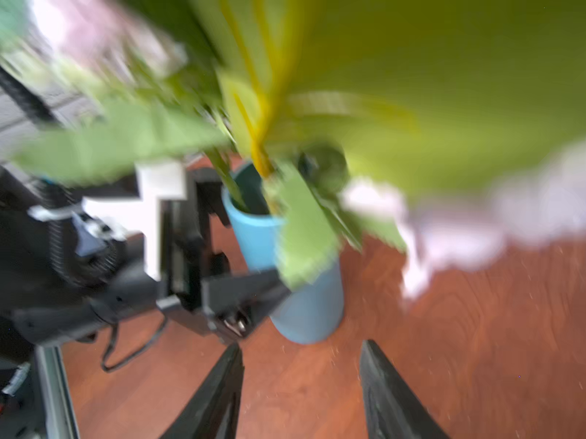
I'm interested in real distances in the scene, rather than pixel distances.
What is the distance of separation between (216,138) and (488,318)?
34.5 centimetres

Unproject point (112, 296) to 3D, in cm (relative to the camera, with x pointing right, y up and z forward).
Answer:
(-12.3, -4.9, 17.5)

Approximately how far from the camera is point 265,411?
27.2 cm

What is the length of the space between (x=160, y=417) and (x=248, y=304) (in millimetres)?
232

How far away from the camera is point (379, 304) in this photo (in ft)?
1.034

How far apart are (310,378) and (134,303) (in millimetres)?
201

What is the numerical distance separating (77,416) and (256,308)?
31.8 centimetres

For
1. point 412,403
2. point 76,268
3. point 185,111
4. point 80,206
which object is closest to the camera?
point 412,403

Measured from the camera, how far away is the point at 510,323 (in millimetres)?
271

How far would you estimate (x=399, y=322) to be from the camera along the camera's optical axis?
0.297m

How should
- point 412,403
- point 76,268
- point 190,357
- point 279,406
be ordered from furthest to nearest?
point 190,357
point 279,406
point 76,268
point 412,403

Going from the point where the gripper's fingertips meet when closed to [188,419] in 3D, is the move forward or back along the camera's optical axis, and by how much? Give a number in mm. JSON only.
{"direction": "back", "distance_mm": 38}

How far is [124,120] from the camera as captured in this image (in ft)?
0.329

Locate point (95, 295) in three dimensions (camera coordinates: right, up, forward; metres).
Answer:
(-0.134, -0.048, 0.174)

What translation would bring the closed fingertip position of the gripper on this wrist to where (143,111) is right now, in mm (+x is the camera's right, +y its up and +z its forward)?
(-64, 90, 4)

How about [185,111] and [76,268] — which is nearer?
[185,111]

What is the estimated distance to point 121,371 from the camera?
13.28 inches

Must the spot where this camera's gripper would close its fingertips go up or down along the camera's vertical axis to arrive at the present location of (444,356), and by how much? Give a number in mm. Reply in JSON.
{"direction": "down", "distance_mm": 92}

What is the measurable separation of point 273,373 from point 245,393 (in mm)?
244

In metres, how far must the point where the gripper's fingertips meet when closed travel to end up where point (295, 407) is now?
0.221

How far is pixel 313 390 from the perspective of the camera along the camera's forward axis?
273 millimetres

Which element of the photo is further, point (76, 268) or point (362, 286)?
point (362, 286)

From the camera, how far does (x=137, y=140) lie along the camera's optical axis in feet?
0.332

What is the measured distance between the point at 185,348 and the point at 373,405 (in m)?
0.321

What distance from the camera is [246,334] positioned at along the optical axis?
7.23 inches

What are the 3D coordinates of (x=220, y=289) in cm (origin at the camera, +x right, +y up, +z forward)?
(-4.5, -4.1, 15.7)

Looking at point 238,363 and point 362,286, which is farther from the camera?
point 362,286
